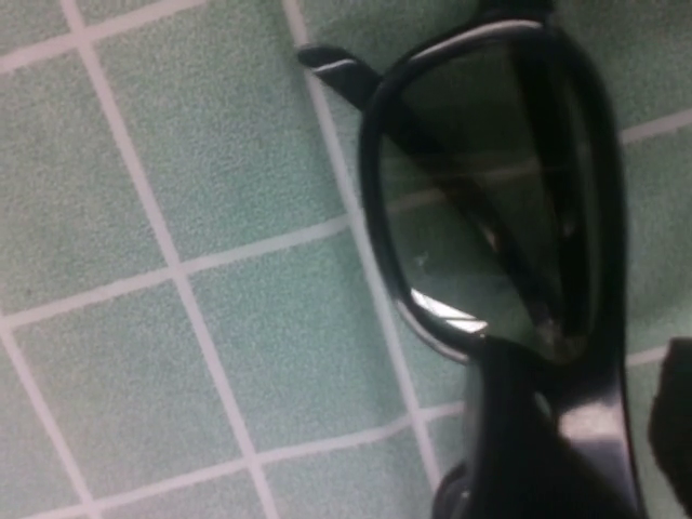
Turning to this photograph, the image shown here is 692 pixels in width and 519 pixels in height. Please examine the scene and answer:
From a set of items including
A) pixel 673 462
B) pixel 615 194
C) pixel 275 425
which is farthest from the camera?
pixel 275 425

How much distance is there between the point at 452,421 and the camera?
0.15 m

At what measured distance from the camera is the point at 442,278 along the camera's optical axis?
13.8cm

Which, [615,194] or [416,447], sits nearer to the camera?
[615,194]

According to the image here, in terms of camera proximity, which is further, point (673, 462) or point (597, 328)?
point (597, 328)

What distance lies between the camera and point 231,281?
0.469 feet

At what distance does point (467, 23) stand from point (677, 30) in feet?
0.14

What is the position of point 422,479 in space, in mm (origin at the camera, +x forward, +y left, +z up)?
(158, -19, -49)

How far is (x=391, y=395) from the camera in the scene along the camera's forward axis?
15.1 cm

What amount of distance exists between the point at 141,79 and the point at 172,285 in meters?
0.04

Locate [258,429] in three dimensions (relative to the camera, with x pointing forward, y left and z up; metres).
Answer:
(0.154, 0.020, -0.037)

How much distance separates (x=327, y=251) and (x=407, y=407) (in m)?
0.04

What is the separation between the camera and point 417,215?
0.14m

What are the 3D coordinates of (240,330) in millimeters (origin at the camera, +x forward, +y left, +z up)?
(146, 23, -13)

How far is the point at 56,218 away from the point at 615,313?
0.12 m

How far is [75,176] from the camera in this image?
0.14 m

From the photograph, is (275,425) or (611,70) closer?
(611,70)

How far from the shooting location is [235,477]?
6.19 inches

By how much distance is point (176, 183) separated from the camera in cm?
13.7

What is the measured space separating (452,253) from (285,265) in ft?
0.12

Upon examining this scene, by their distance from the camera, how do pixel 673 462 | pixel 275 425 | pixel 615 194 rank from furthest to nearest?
pixel 275 425 > pixel 615 194 > pixel 673 462

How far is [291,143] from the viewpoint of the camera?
0.441 feet
